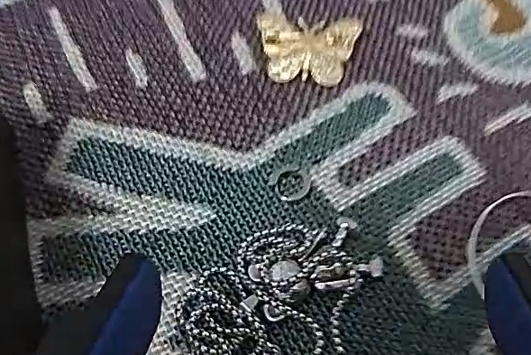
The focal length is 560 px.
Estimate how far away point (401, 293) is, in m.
0.165
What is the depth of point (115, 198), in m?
0.175
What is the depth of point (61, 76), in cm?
20.3
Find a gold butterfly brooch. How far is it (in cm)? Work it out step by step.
Position in the image: (297, 50)
Opposite edges: (262, 47), (351, 53)
Size in the image = √((351 - 262)² + (53 - 47)²) = 89 px
Real size ≈ 3.5 cm
Distance from the camera = focal length · real size / size in the image = 560 · 3.5 / 89 = 22.0 cm
